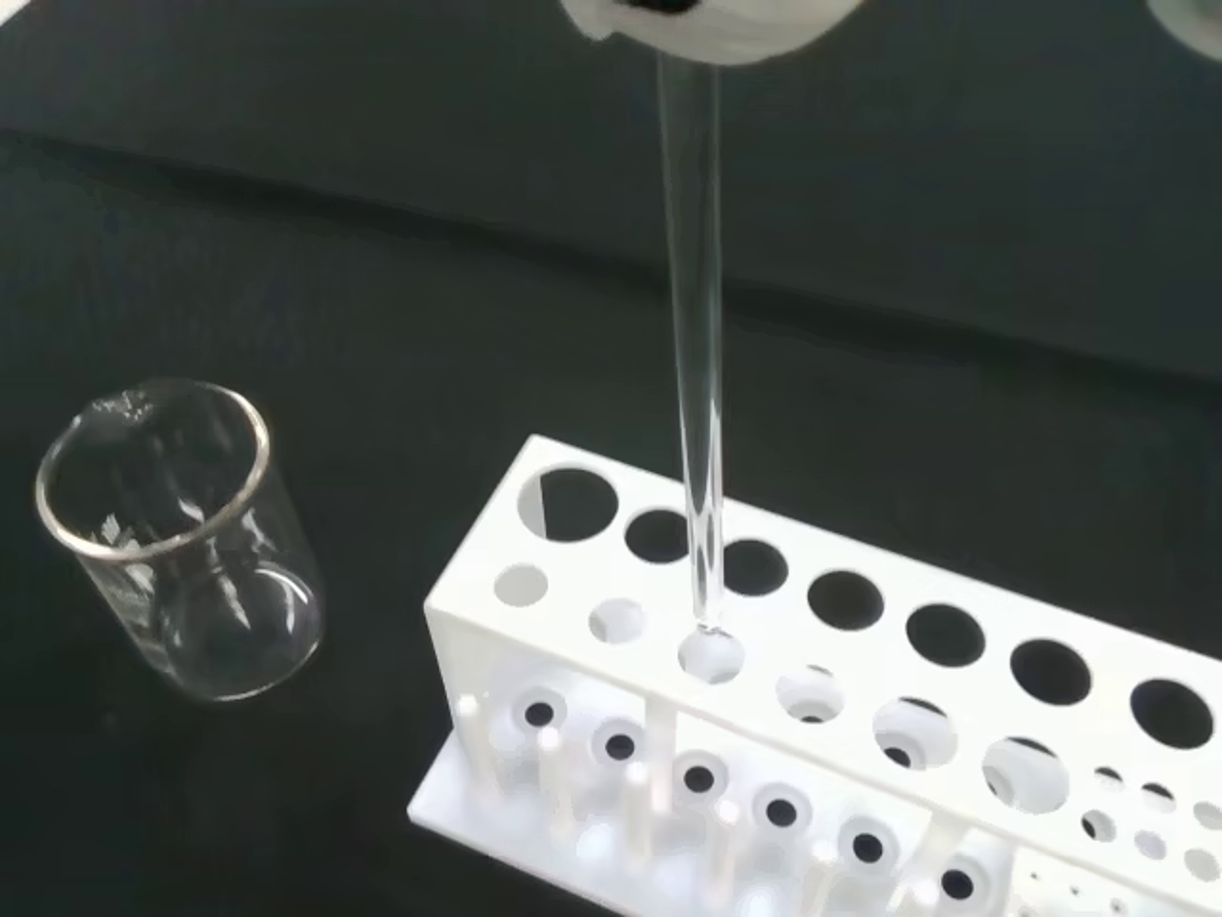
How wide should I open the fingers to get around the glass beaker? ~6.7 cm.
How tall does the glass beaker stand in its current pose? ~9.9 cm.
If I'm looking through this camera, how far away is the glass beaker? ~40.8 cm.
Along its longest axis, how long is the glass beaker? ~11.7 cm.
